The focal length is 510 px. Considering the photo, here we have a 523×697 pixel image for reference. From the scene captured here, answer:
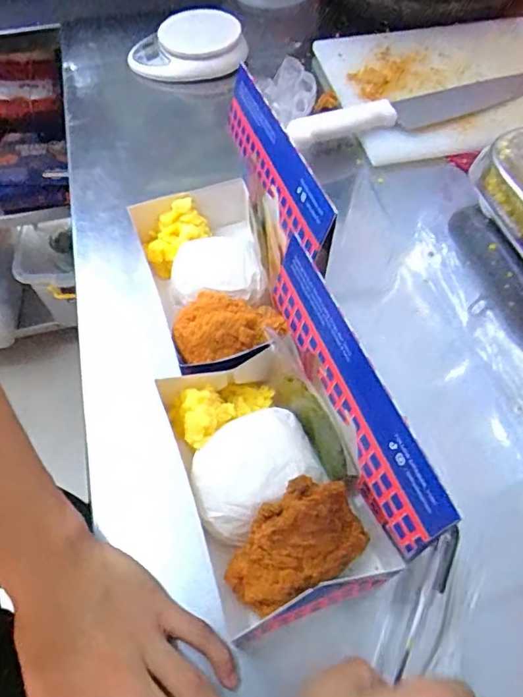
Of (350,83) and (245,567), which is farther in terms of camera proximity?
(350,83)

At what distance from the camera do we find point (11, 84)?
116.4cm

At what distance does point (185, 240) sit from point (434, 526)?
0.332 metres

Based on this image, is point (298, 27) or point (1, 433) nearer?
point (1, 433)

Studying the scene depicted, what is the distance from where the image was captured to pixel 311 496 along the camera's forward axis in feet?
1.019

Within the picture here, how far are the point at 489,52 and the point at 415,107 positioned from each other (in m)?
0.137

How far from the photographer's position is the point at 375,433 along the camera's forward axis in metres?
0.256

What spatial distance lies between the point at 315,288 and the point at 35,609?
0.252 metres

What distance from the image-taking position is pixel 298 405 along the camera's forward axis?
1.238 feet

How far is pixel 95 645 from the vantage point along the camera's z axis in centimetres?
29.7

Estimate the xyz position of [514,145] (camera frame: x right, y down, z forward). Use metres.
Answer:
(0.240, -0.193, 0.485)

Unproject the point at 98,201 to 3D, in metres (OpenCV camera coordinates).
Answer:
(-0.177, -0.160, 0.555)

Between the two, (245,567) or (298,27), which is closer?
(245,567)

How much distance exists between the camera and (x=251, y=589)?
0.316m

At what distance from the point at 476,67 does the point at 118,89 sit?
2.310 feet

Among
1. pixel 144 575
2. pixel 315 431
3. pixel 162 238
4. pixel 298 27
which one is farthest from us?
pixel 298 27

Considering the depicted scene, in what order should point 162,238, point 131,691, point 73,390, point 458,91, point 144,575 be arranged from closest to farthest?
point 131,691 < point 144,575 < point 162,238 < point 458,91 < point 73,390

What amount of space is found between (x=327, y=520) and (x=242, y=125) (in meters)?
0.299

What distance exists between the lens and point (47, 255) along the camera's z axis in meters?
1.262

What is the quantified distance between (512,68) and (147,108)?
0.690 m

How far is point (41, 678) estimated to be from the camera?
296 mm

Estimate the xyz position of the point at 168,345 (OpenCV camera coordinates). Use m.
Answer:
(-0.106, -0.003, 0.586)

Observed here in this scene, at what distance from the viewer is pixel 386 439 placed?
9.73 inches
